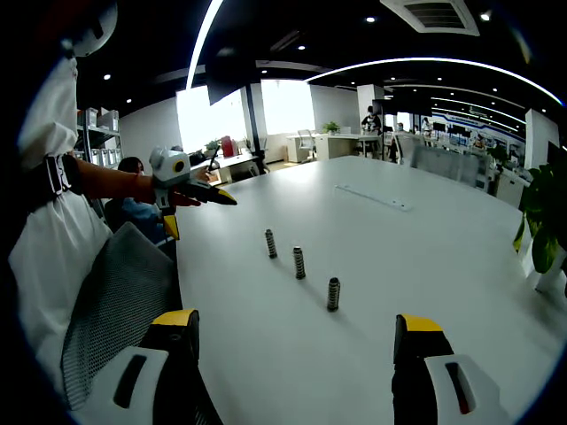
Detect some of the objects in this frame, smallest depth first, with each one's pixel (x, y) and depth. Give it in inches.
metal spring: [334, 284], 8.5 in
metal spring: [299, 259], 11.2 in
white office desk: [298, 288], 11.2 in
metal spring: [269, 238], 13.3 in
white plastic strip: [399, 204], 19.6 in
white office desk: [226, 165], 37.7 in
gray mesh chair: [406, 143], 60.9 in
green potted plant: [212, 146], 114.5 in
white office desk: [336, 145], 150.9 in
green potted plant: [330, 127], 162.1 in
gray mesh chair: [307, 142], 171.4 in

